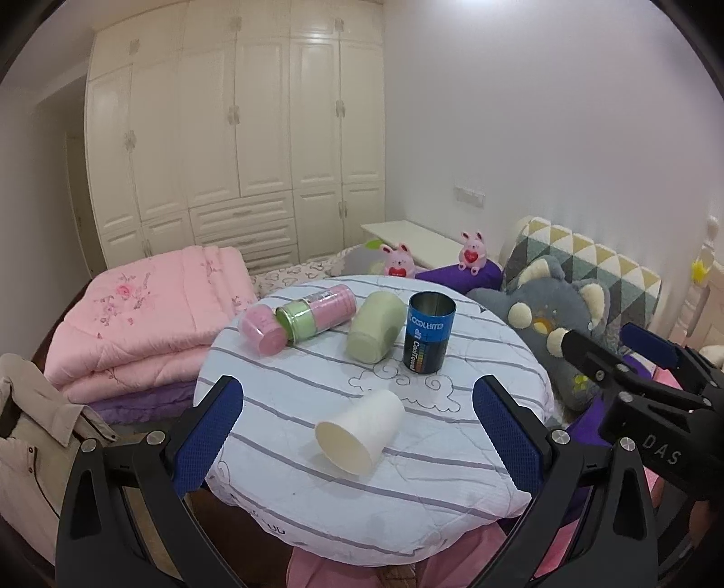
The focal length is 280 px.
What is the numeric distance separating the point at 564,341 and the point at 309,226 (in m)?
2.120

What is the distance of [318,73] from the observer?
1546 millimetres

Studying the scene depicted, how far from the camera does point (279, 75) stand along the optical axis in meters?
1.454

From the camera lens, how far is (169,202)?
1.552m

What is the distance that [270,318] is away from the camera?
1.419ft

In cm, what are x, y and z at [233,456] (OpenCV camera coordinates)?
(-14.3, 18.5, 26.5)

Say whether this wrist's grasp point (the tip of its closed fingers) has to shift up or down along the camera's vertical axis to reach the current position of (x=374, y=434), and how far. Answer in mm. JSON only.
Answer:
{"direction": "down", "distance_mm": 97}

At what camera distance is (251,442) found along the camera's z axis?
0.286 m

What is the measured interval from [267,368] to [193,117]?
6.231 feet

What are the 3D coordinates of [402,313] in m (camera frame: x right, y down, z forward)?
(0.074, 0.025, 0.446)

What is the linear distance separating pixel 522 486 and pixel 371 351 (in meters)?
0.339

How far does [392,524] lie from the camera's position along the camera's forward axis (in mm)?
200

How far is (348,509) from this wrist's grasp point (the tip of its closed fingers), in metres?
0.195

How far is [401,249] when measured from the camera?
2.856 feet

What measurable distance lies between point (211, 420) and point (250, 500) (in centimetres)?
23.2

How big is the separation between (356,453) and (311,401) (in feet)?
0.412

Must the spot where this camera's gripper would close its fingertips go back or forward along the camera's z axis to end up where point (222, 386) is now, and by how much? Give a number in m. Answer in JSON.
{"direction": "back", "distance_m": 0.037}

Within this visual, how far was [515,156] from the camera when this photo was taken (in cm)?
105.6

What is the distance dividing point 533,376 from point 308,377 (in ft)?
1.159

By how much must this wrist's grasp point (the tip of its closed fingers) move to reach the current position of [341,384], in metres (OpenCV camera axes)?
(-0.020, 0.087, 0.250)

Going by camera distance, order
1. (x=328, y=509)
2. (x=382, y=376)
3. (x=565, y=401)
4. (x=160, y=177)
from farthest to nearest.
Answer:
(x=160, y=177) > (x=565, y=401) > (x=382, y=376) > (x=328, y=509)

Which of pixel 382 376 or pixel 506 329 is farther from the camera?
pixel 506 329

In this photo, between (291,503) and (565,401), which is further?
(565,401)

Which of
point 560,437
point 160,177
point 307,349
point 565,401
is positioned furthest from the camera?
point 160,177

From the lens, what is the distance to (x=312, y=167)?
6.251ft

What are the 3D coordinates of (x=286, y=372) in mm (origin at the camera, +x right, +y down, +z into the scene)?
(-104, 111, 398)

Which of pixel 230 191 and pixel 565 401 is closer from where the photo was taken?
pixel 565 401
